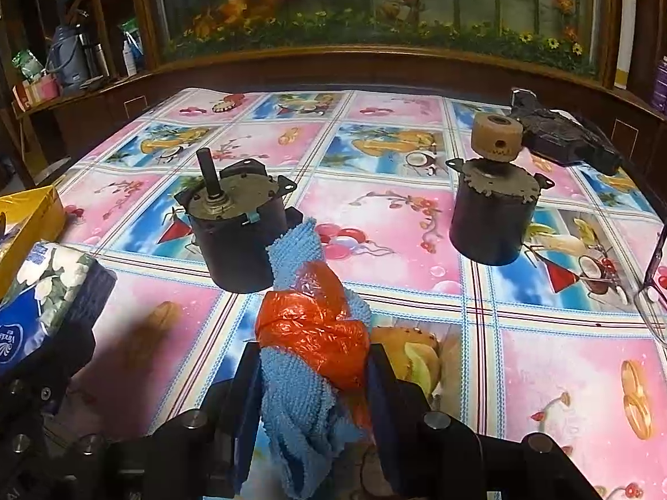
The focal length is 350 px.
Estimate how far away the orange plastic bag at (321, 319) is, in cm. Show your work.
Actual size ≈ 3.8 cm
Edges: (268, 291), (369, 346)
Size in the image = √((369 − 268)² + (346 − 291)²) = 115 px
Depth = focal length × actual size ÷ size in the image = 350 × 3.8 ÷ 115 = 11.6 cm
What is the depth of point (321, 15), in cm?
106.3
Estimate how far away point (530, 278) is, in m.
0.21
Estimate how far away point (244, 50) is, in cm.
116.4
